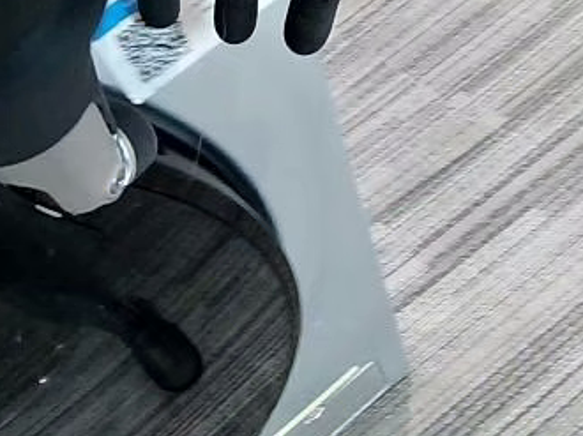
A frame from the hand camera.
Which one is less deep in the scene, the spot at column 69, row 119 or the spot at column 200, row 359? That would be the spot at column 69, row 119.
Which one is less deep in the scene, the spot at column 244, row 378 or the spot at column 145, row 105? That would be the spot at column 145, row 105.
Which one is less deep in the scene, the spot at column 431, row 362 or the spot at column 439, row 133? That would be the spot at column 431, row 362.
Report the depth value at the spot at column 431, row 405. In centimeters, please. The spot at column 431, row 405 sits about 63.2 cm away.
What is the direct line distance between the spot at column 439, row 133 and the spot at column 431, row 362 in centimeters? Roughly 30.2 cm in a straight line.
